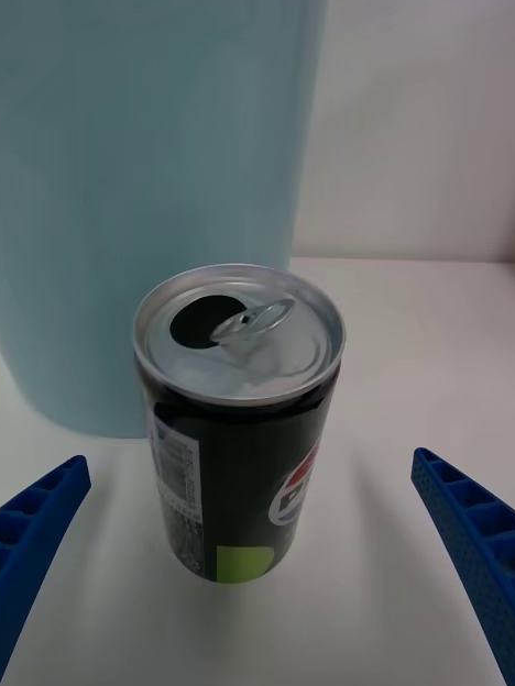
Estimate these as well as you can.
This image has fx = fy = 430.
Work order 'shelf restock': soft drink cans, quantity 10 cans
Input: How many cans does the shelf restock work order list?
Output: The work order lists 10 cans.
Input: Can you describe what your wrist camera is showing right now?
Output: An opened black drink can with a silver top stands on a white surface. Behind it is a large, smooth pale blue object in front of a white wall. Two blue gripper fingers reach in from the left and right edges.
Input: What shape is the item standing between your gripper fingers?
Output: It is a cylinder with a round top.
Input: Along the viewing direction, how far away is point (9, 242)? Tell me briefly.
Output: Along the camera's viewing axis, point (9, 242) is 13.7 cm out.
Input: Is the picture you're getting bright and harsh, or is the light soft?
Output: The light is soft, with only faint shadows on the surface.
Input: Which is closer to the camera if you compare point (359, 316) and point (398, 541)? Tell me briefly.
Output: Of point (359, 316) and point (398, 541), the one in front from the camera's view is point (398, 541).
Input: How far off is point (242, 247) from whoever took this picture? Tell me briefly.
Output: The camera sees point (242, 247) at a depth of 15.9 cm.
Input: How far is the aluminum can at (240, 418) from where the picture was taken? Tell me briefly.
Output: The distance from the camera to the aluminum can at (240, 418) is 9.4 cm.
